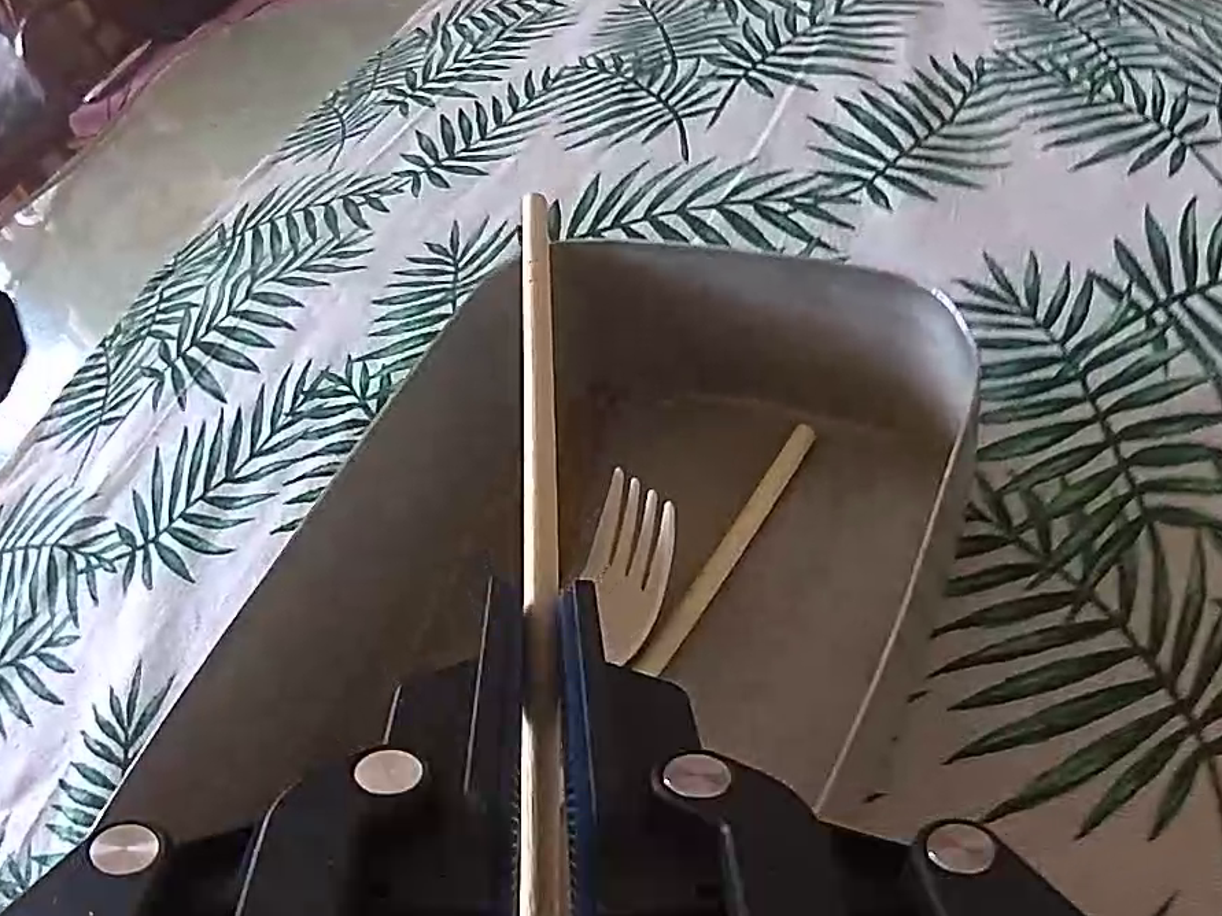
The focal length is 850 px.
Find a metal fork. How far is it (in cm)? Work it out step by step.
Pixel: (631, 549)
Edges: (588, 557), (667, 582)
Span in the image = √((667 − 588)² + (582 − 557)²) = 83 px
Physical span ≈ 2.1 cm
Depth = focal length × physical span / span in the image = 850 × 2.1 / 83 = 21.5 cm
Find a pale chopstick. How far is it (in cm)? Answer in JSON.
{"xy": [746, 524], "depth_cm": 19.5}
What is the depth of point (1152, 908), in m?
0.104
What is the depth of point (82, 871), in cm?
6.0
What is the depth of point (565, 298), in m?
0.214
